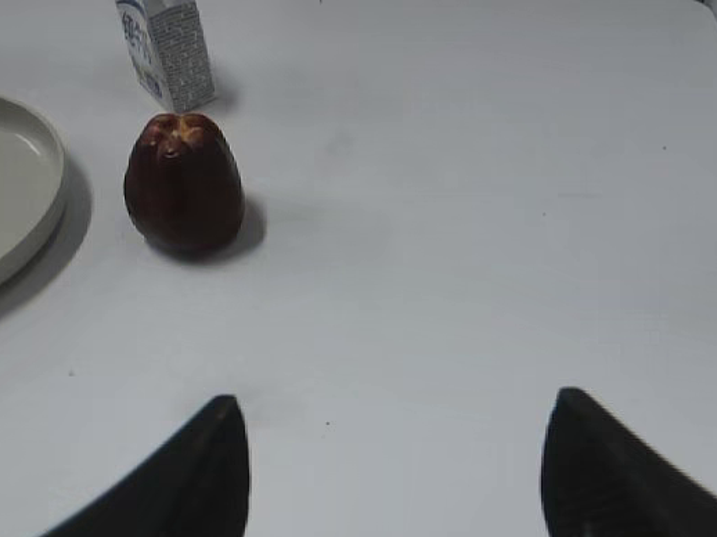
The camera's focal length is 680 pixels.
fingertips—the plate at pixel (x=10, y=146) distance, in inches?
Straight-line range from the fingertips to the plate at pixel (x=10, y=146): 16.9 in.
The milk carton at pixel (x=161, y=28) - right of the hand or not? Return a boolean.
False
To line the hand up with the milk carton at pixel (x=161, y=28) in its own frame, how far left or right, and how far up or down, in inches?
In gripper coordinates, pointing the fingers straight at the milk carton at pixel (x=161, y=28) calls for a shift of 5.8 in left and 2.1 in up.
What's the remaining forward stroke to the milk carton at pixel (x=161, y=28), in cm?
Projected onto the approach axis, the distance from the fingertips to the milk carton at pixel (x=161, y=28) comes to 38.3 cm.
